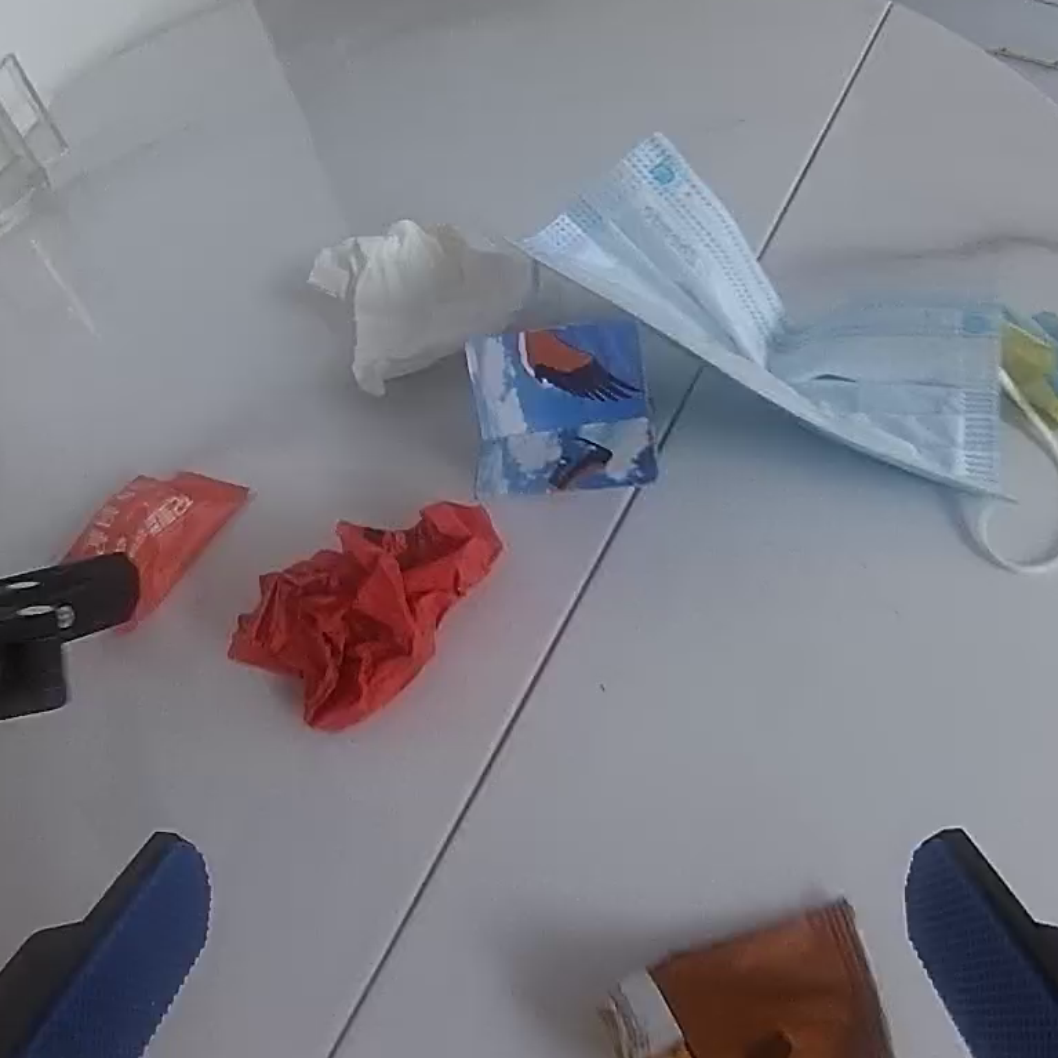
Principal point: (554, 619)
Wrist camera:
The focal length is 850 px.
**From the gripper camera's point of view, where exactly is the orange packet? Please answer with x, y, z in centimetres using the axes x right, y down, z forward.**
(-13.7, -2.6, 27.9)

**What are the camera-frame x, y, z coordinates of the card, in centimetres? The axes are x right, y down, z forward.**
(0.1, -5.7, 24.0)

